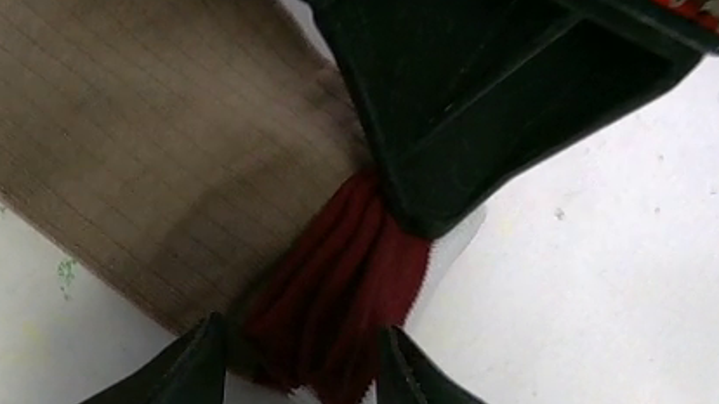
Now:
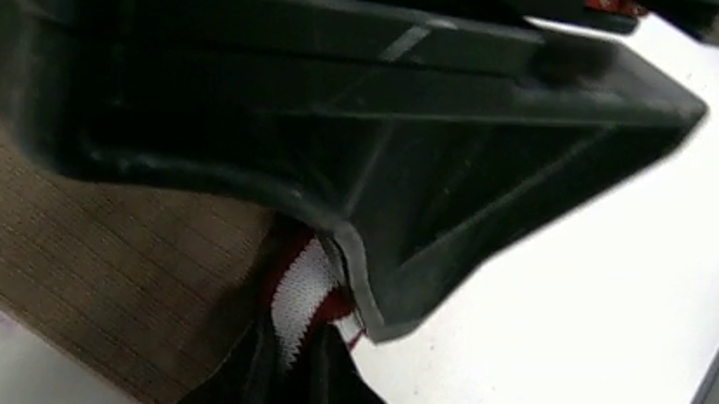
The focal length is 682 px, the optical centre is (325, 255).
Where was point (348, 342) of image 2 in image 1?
moved
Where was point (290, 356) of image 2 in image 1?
on the gripper
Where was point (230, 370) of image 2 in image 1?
on the gripper
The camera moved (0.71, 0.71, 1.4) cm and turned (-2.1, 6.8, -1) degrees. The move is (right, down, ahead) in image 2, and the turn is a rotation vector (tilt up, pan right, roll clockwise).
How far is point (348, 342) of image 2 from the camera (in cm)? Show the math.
In image 1: it moved, so can't triangulate
Estimated depth ≈ 15.5 cm
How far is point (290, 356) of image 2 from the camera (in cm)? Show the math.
In image 1: it moves with the camera, so can't triangulate
Estimated depth ≈ 12.4 cm
